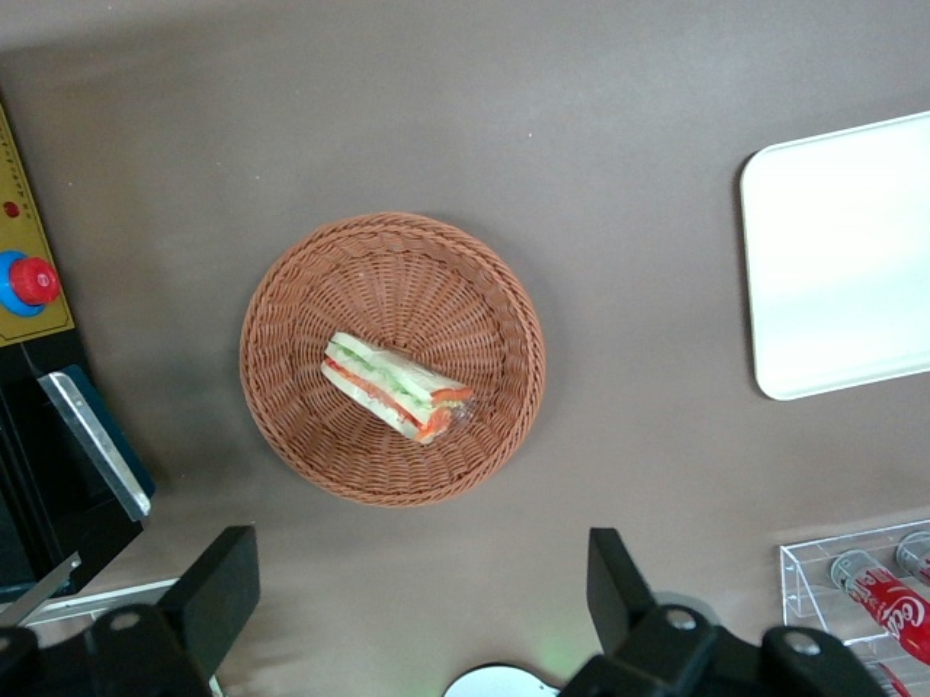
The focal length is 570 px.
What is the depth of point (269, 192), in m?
0.550
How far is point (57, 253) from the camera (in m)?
0.560
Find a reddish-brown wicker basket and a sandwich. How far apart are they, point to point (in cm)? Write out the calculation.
Reddish-brown wicker basket: at (401, 282), depth ≈ 56.0 cm
Sandwich: at (411, 398), depth ≈ 48.7 cm
Offset in the image plane ≈ 11.1 cm
Depth offset = 56.0 - 48.7 = 7.3 cm
Distance = √(offset in the image plane² + depth offset²) = √(11.1² + 7.3²) = 13.3 cm
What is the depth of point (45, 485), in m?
0.474
